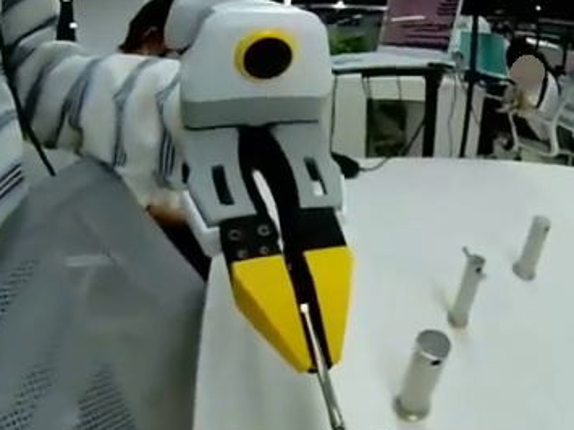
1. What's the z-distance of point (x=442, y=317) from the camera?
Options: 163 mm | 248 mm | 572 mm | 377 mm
248 mm
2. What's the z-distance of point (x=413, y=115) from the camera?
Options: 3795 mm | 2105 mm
2105 mm
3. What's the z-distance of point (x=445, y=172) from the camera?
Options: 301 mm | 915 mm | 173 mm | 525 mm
525 mm
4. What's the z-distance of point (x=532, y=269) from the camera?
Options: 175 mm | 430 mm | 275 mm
275 mm
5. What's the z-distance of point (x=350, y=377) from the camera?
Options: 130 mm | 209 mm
209 mm
